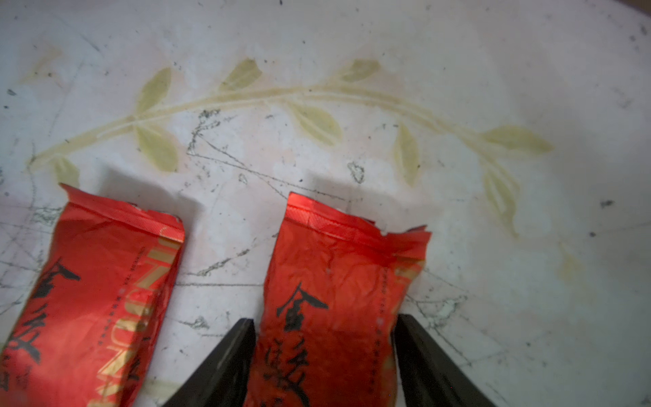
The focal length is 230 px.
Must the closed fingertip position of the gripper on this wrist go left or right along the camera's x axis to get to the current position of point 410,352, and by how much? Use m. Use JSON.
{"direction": "right", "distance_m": 0.031}

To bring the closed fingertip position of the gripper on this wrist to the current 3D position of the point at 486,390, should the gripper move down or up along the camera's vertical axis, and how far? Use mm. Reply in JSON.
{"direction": "down", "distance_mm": 23}

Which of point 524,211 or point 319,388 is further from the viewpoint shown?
point 524,211

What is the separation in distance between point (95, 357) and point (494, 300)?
160 mm

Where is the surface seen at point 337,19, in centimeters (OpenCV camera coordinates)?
(0.7, -8.0, 10.9)

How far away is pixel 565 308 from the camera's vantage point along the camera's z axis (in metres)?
0.093

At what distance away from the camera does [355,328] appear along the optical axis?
0.242 feet

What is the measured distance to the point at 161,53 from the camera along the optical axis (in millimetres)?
115

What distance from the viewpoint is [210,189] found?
10.8 cm

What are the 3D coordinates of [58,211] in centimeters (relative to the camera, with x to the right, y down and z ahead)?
(-13.1, 0.6, 11.3)

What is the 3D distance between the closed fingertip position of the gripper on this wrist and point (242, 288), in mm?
40

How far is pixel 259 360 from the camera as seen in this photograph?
7.5 cm

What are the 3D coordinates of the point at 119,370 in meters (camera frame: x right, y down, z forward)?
(-0.079, 0.062, 0.089)

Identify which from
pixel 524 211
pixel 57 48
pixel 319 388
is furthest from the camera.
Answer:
pixel 57 48

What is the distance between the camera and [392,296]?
0.254 ft

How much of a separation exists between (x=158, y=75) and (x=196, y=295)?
0.102 m

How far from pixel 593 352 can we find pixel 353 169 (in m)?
0.119

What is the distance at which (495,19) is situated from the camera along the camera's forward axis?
0.340 feet

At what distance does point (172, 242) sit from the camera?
3.95 inches

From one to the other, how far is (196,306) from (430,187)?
117mm

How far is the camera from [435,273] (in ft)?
0.322

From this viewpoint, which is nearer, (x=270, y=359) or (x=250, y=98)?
(x=270, y=359)

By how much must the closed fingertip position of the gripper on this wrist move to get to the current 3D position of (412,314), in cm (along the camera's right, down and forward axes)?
(3.8, -0.5, 0.2)

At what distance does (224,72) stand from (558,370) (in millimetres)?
190

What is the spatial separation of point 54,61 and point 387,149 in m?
0.177

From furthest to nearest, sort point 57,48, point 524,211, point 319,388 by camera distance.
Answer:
point 57,48
point 524,211
point 319,388

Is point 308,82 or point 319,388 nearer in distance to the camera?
point 319,388
